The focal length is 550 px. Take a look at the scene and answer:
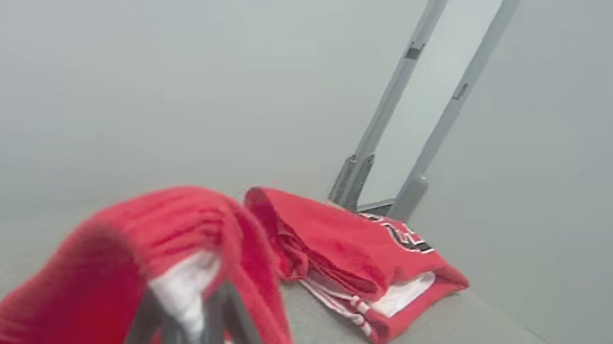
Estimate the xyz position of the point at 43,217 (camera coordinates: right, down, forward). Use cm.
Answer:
(-22.4, 3.7, 44.2)

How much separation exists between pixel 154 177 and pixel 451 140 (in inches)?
22.75

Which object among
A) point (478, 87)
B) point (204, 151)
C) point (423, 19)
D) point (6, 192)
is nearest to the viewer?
point (6, 192)

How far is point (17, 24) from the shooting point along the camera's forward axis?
605 mm

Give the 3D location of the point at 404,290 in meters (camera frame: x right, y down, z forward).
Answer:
(0.091, 0.113, 0.532)

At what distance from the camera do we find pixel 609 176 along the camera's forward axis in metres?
0.949

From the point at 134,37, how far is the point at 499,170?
0.671 metres

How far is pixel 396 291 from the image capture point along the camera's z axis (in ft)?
1.709

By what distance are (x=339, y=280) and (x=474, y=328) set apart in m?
0.163

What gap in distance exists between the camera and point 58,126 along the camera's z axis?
70.8 cm

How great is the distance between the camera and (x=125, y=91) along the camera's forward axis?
76.5cm

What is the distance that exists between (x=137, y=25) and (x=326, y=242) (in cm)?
41.5

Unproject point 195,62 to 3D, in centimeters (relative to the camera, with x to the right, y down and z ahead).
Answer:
(-16.6, -16.3, 83.7)

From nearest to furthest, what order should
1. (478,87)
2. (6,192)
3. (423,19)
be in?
(6,192) < (478,87) < (423,19)

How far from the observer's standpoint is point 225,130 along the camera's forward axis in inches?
38.00

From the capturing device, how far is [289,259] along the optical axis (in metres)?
0.480

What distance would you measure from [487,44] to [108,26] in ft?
2.273

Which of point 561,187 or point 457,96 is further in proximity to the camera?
point 457,96

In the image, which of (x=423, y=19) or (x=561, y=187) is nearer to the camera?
(x=561, y=187)

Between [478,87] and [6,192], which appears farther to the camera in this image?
[478,87]

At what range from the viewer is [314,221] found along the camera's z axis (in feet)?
1.723

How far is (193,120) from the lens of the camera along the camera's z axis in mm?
894

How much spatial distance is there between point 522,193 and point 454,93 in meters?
0.256
